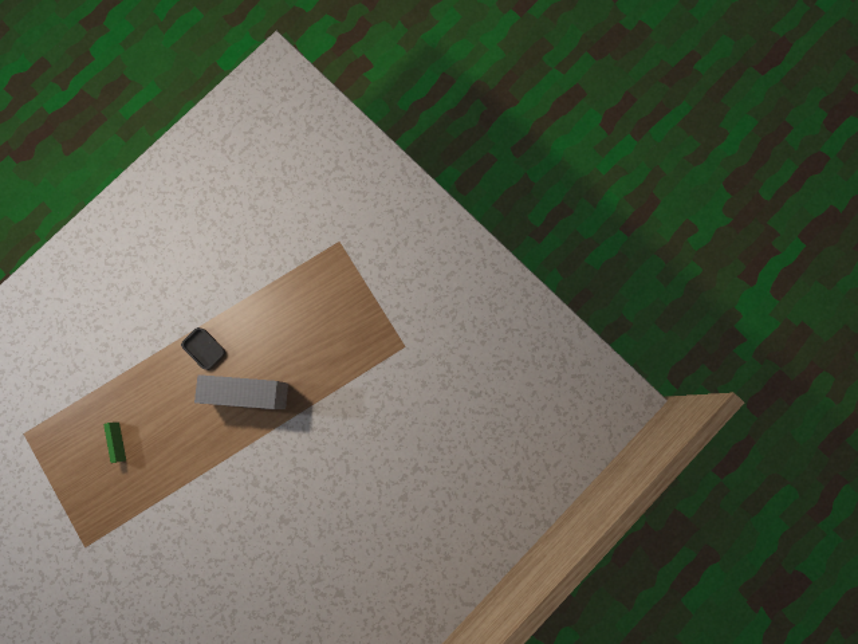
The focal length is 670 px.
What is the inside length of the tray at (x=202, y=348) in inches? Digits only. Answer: 2.4
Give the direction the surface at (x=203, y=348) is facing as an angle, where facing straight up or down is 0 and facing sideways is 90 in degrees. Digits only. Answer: 1
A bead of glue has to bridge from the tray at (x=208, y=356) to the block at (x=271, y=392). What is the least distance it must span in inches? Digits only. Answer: 0.6
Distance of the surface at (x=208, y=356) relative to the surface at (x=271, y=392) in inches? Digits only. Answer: 6.7
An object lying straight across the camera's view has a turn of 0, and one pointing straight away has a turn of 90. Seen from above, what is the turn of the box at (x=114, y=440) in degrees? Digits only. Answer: 76
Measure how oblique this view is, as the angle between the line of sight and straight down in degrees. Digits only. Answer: 8
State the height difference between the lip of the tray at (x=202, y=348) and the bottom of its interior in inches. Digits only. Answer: 0.4
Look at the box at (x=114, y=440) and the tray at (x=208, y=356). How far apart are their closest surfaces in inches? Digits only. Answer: 6.6
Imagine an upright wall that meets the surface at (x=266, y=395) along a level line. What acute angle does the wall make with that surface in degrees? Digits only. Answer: 90
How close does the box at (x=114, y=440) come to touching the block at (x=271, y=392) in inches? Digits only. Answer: 6.4
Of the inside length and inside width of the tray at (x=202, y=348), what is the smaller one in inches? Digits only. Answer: 1.6
